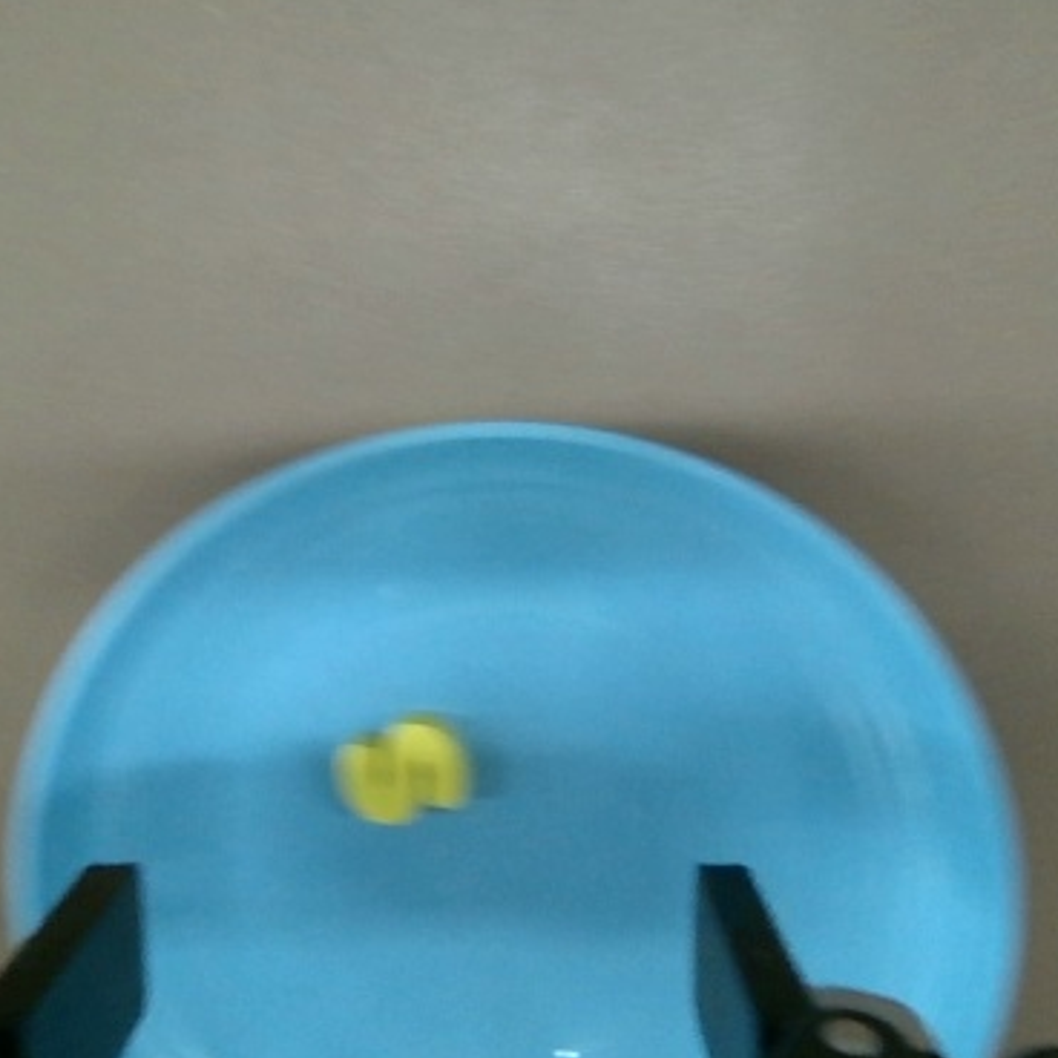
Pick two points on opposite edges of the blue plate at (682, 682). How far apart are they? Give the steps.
Actual size ≈ 19.0 cm
Edges: (18, 790), (1004, 790)
Size in the image = 1004 - 18 = 986 px
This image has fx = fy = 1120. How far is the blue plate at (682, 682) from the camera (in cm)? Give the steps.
Distance from the camera = focal length × actual size / size in the image = 1120 × 19.0 / 986 = 21.6 cm
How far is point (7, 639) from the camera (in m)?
0.244
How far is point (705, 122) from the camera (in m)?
0.222
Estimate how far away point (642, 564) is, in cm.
22.3
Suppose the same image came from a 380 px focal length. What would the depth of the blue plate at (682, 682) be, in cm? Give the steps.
Distance from the camera = focal length × actual size / size in the image = 380 × 19.0 / 986 = 7.3 cm
